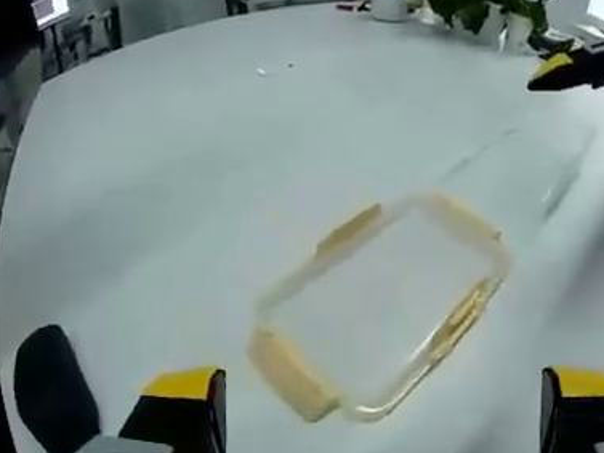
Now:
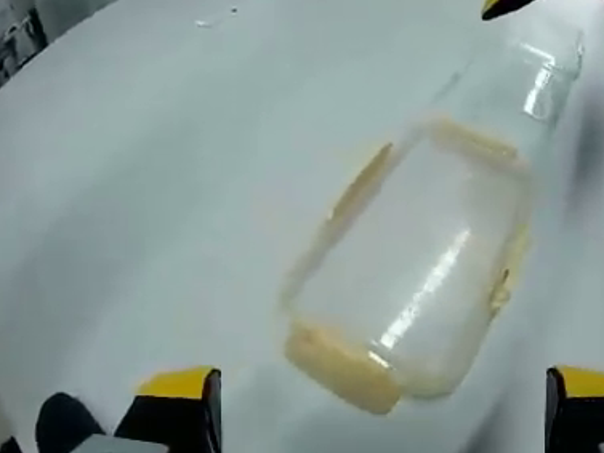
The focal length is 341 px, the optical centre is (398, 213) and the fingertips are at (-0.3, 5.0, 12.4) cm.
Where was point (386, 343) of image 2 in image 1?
[333, 366]
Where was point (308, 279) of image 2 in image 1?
[285, 299]
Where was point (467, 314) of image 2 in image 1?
[411, 359]
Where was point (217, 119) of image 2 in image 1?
[251, 155]
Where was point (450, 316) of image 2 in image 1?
[397, 357]
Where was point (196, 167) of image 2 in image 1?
[222, 189]
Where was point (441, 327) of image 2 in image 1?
[385, 365]
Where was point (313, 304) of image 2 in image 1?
[283, 322]
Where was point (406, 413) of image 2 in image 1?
[338, 428]
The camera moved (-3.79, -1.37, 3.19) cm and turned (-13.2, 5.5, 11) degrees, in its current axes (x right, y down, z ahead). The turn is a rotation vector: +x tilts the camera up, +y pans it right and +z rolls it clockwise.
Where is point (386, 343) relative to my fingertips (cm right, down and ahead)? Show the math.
Match in image 1: (333, 366)
Lens distortion: significant, but it mostly cancels in the depth
Without the rotation = (333, 366) rotated by (13.2, -5.5, -11) degrees = (326, 293)
Shift in x = 326 - 386 = -60 px
Pixels from centre = 326 - 398 = -72 px
Depth = (focal length * move right - pixels from centre * move ahead) / shift = (341 * (-3.79) - (-72) * 3.19) / (-60) = (-1292.39 - (-229.68)) / (-60) = -1062.71 / (-60) = 17.7 cm
Right of the camera: about -0.7 cm
Down from the camera: about 7.1 cm
Offset = (right, down, depth) - fingertips = (-0.7, 7.1, 17.7) - (-0.3, 5.0, 12.4) = (-0.4, 2.1, 5.3) cm
Between the fingers? no
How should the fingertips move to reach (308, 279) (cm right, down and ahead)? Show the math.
Match in image 1: (285, 299)
Lens distortion: small
Without the rotation = (285, 299) rotated by (13.2, -5.5, -11) degrees = (264, 243)
Shift in x = 264 - 308 = -44 px
Pixels from centre = 264 - 398 = -134 px
Depth = (focal length * move right - pixels from centre * move ahead) / shift = (341 * (-3.79) - (-134) * 3.19) / (-44) = (-1292.39 - (-427.46)) / (-44) = -864.93 / (-44) = 19.7 cm
Right of the camera: about -5.4 cm
Down from the camera: about 3.9 cm
Offset = (right, down, depth) - fingertips = (-5.4, 3.9, 19.7) - (-0.3, 5.0, 12.4) = (-5.1, -1.1, 7.3) cm
Between the fingers? no
